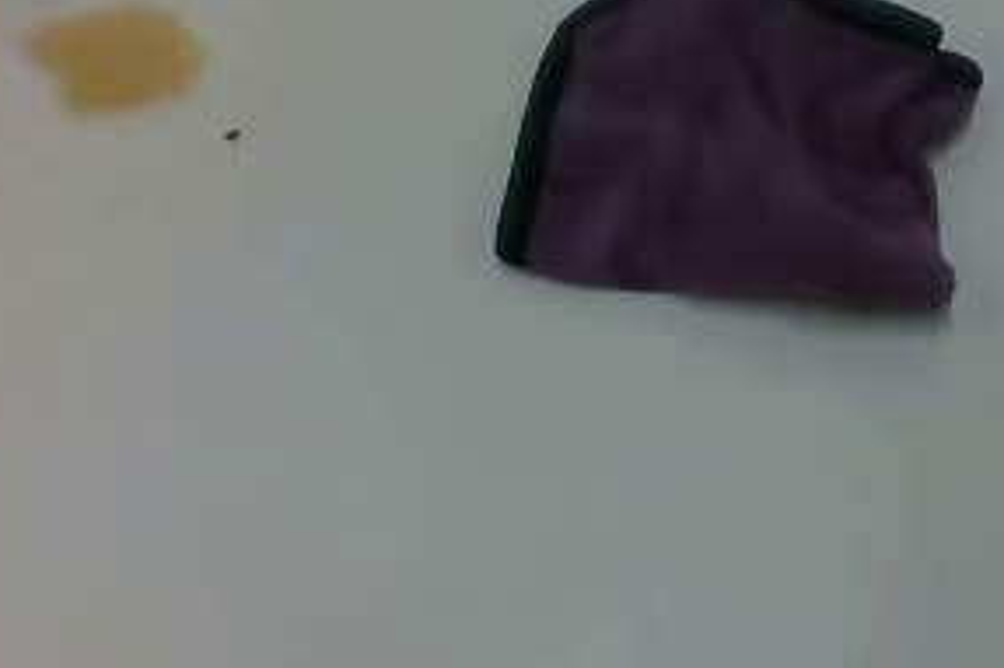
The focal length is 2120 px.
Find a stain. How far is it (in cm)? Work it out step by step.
Pixel: (124, 57)
Opposite edges: (56, 76), (192, 42)
Apparent size = sqrt((192 - 56)^2 + (76 - 42)^2) = 140 px
Physical size ≈ 3.7 cm
Depth = focal length * physical size / apparent size = 2120 * 3.7 / 140 = 56.0 cm
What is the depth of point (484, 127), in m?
0.586
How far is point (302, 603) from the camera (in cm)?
51.0
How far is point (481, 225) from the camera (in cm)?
56.9
